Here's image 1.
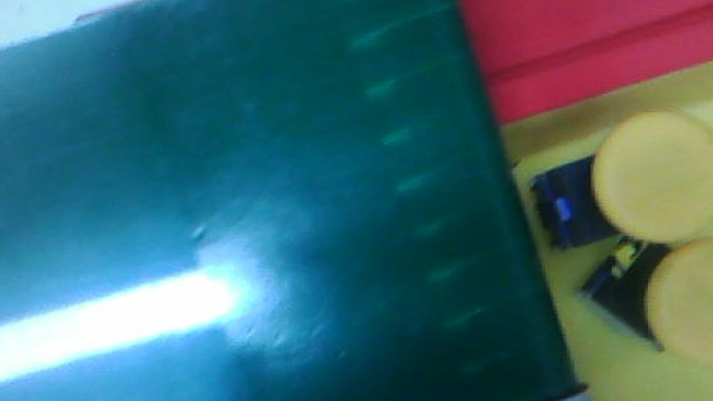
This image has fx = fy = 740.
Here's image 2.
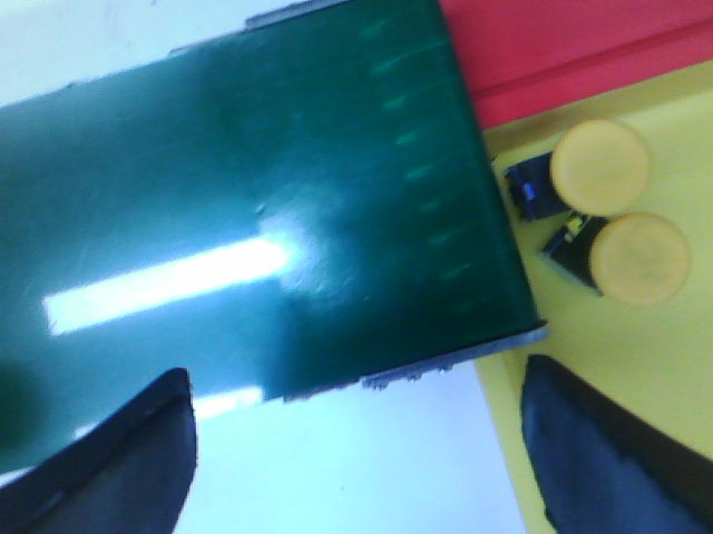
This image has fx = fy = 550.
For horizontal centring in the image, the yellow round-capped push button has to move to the left.
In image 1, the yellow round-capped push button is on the right.
